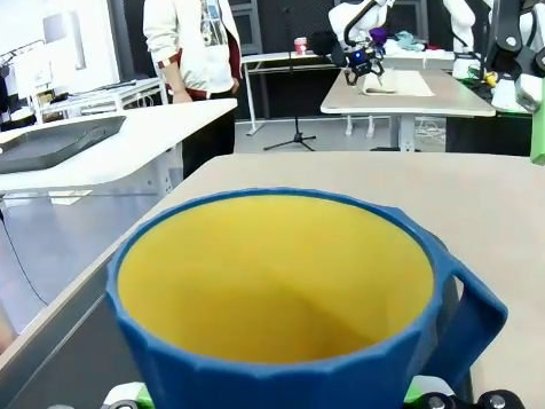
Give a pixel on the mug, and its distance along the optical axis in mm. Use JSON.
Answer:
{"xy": [287, 335], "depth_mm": 140}

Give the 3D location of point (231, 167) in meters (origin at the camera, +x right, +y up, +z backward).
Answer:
(-0.054, 0.049, -0.546)

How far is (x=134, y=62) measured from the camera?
487.0 centimetres

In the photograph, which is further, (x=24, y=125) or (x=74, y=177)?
(x=24, y=125)

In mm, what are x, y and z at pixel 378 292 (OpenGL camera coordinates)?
(31, -25, -116)

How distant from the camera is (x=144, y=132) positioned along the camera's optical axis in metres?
0.86

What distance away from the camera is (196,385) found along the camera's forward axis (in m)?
0.07

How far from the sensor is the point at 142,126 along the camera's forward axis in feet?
3.00

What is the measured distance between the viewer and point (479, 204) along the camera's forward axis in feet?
1.23

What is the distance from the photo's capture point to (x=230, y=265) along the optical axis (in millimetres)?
130

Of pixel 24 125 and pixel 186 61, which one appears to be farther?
pixel 24 125

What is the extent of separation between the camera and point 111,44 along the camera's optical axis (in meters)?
4.79

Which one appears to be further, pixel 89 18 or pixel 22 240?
pixel 89 18

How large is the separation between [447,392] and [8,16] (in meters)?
6.42

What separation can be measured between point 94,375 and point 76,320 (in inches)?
2.47

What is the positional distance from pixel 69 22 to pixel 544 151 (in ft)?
18.50

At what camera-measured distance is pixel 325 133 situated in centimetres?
396.7

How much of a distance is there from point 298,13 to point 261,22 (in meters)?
0.41
